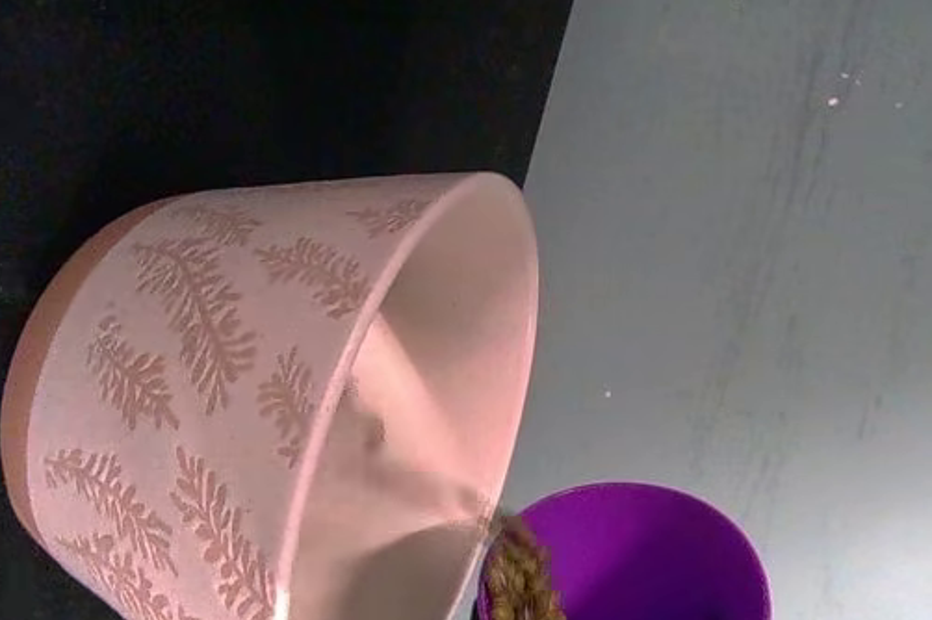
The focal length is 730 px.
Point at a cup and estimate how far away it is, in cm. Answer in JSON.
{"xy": [266, 385], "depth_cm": 11.6}
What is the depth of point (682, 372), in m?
0.706
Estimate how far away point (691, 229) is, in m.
0.715
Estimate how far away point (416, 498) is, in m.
0.229
